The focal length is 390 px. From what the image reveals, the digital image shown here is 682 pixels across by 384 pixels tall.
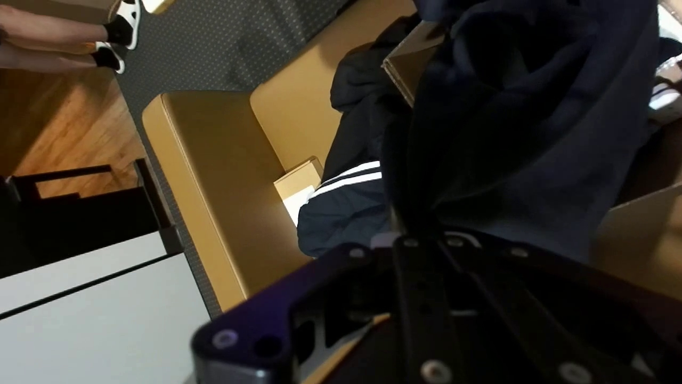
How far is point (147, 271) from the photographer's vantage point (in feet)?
6.270

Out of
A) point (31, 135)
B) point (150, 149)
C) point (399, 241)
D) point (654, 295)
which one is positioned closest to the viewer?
point (654, 295)

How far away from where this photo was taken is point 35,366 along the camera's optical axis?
148.9cm

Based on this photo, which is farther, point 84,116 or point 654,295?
point 84,116

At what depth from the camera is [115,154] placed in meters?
2.333

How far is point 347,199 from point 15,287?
1553 millimetres

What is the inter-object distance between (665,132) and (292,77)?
71.9cm

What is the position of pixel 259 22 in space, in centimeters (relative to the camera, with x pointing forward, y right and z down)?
(153.4, -32.8, -66.8)

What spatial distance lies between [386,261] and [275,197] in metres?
0.887

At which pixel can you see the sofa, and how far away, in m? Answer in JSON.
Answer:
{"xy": [295, 107], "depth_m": 0.952}

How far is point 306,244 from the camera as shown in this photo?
0.880m

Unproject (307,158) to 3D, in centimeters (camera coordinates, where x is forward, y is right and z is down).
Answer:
(96.5, -8.8, -8.4)

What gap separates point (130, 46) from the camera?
201.2 centimetres

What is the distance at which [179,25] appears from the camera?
1.782 metres

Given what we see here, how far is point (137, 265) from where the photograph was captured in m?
1.888

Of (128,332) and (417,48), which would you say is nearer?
(417,48)

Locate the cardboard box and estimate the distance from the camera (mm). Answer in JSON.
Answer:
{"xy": [415, 60], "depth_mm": 595}

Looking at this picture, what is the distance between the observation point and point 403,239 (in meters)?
0.134

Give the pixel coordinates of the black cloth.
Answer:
(511, 139)

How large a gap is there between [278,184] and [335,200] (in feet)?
0.914
